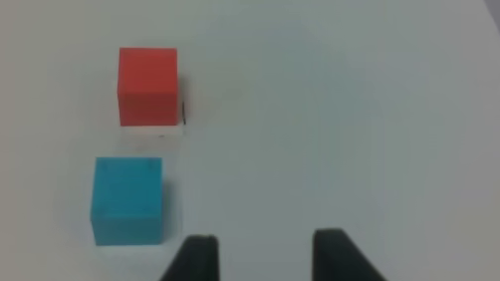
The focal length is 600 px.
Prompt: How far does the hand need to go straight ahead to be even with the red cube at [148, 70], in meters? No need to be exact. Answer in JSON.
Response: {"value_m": 0.30}

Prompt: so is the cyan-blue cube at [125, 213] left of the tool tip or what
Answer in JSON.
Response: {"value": true}

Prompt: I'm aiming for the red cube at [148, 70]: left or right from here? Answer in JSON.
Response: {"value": "left"}

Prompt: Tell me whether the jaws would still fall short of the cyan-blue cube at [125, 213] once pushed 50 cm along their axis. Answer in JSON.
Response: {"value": false}

